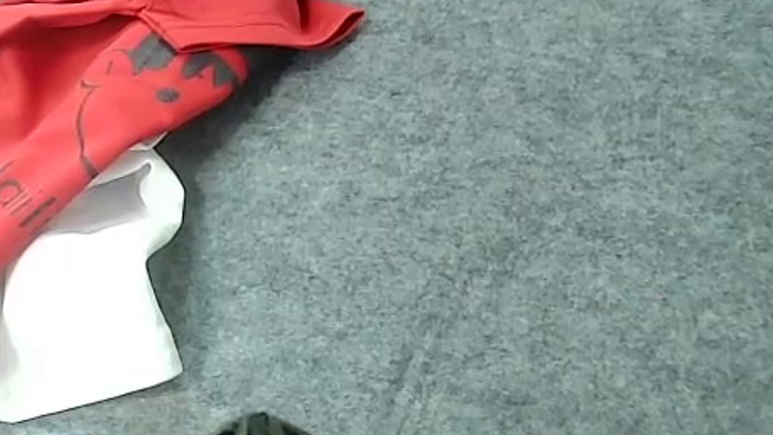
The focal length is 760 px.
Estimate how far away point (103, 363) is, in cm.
29.5
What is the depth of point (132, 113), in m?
0.321
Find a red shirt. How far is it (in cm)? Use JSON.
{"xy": [97, 86], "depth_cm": 33.3}
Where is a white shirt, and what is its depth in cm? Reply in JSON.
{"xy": [75, 314], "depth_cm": 29.8}
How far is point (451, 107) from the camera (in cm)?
34.5
